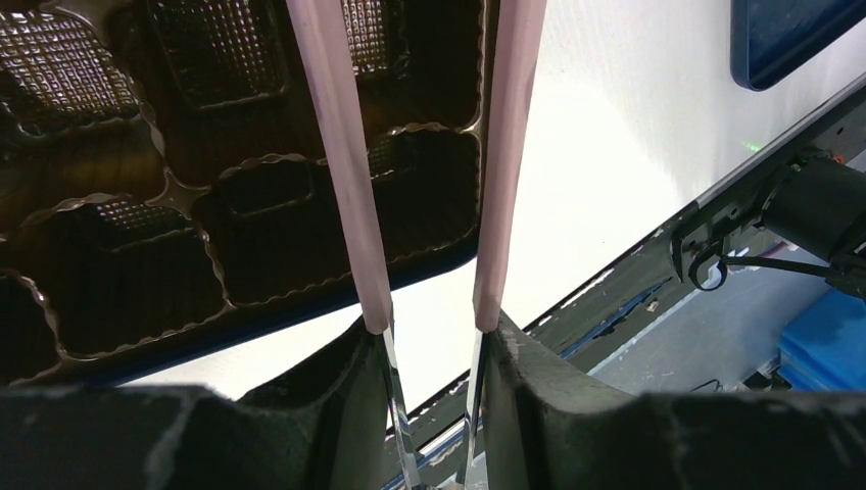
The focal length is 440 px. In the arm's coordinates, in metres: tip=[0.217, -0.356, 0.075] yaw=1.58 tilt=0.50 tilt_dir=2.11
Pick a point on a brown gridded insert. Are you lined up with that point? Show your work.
Brown gridded insert: at (77, 147)
Going straight down, the gripper lands at: (423, 285)
Gap right in the picture ≈ -0.088 m
Gap up in the picture ≈ 0.053 m
Picture right, in the arm's axes = (cos(yaw), sin(yaw)) = (cos(1.58), sin(1.58)) = (-0.009, 1.000)
Picture up, in the arm's axes = (-sin(yaw), cos(yaw)) = (-1.000, -0.009)
Move = gap right × picture right + gap up × picture up = -0.088 × (-0.009, 1.000) + 0.053 × (-1.000, -0.009) = (-0.052, -0.088) m
Goal = tip + move = (0.217, -0.356) + (-0.052, -0.088) = (0.165, -0.444) m
Length of the move = √((-0.052)² + (-0.088)²) = 0.102 m
Lined up (within 0.02 m)? 0.102 ≥ 0.02, so no
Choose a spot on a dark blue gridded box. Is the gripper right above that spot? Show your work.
Dark blue gridded box: at (783, 30)
Going straight down, the gripper lands at: (423, 285)
Gap right in the picture ≈ 0.246 m
Gap up in the picture ≈ 0.054 m
Picture right, in the arm's axes = (cos(yaw), sin(yaw)) = (cos(1.58), sin(1.58)) = (-0.009, 1.000)
Picture up, in the arm's axes = (-sin(yaw), cos(yaw)) = (-1.000, -0.009)
Move = gap right × picture right + gap up × picture up = 0.246 × (-0.009, 1.000) + 0.054 × (-1.000, -0.009) = (-0.056, 0.246) m
Goal = tip + move = (0.217, -0.356) + (-0.056, 0.246) = (0.161, -0.110) m
Length of the move = √((-0.056)² + 0.246²) = 0.252 m
Lined up (within 0.02 m)? 0.252 ≥ 0.02, so no
